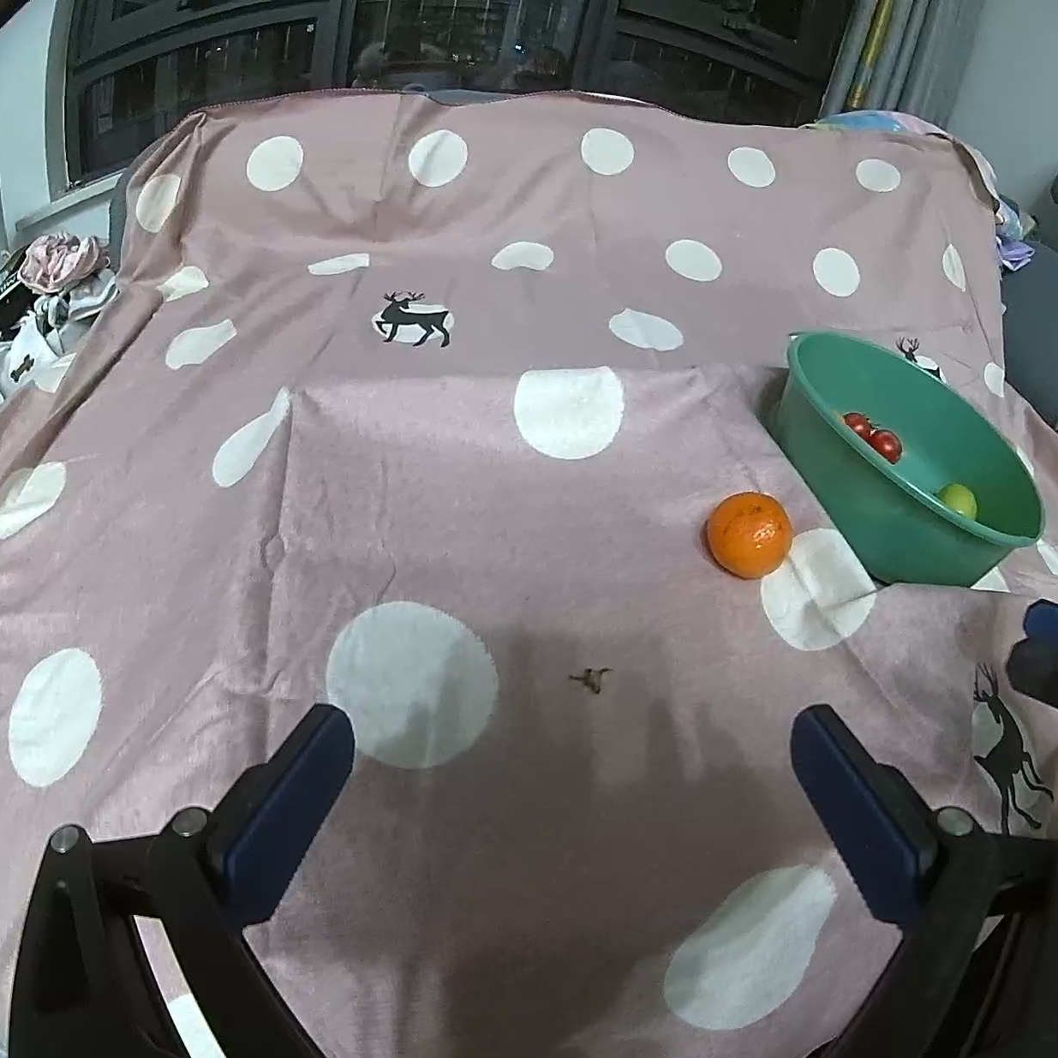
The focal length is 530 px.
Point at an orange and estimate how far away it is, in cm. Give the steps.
Pixel: (750, 535)
Edge pixels: (727, 499), (772, 570)
Span in the image = sqrt((772 - 727)^2 + (570 - 499)^2) = 84 px
Real span: about 4.2 cm
Distance from the camera = focal length * real span / span in the image = 530 * 4.2 / 84 = 26.5 cm
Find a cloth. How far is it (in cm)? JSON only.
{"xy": [403, 423], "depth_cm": 27.9}
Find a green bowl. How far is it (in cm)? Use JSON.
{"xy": [887, 512], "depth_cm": 23.5}
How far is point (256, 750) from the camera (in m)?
0.146
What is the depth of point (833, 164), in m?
0.521
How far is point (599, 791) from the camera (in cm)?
18.2
